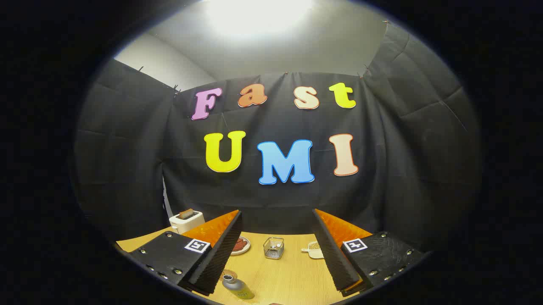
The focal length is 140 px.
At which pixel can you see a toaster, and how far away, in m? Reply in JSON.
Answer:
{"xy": [186, 220], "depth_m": 0.530}

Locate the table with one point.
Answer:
(292, 279)

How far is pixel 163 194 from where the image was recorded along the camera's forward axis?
922 millimetres

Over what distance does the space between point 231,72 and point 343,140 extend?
8.942 ft

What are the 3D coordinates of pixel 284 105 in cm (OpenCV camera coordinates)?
(6.5, -42.1, 90.0)

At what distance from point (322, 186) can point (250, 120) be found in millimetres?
680

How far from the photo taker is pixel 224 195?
2.812 feet

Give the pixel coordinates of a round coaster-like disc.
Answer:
[229,273]

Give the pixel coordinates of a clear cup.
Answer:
[273,248]

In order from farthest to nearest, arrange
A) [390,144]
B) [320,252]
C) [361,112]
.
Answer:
[361,112]
[390,144]
[320,252]

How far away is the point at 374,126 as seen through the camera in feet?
2.478

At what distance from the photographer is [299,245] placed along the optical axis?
0.554 metres

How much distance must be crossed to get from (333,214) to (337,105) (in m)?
0.851

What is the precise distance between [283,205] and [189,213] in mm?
564

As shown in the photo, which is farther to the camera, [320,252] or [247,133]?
[247,133]

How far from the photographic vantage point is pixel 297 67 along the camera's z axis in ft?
6.530

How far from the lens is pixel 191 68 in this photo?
1708mm

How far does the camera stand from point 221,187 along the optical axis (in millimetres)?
869

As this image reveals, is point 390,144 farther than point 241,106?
No

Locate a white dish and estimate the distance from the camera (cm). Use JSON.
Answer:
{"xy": [314, 250], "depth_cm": 47.1}

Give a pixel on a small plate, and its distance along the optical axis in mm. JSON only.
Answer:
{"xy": [241, 245], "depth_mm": 514}

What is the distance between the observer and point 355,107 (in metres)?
0.830

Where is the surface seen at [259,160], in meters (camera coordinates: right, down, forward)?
(-0.098, 0.016, 0.859)
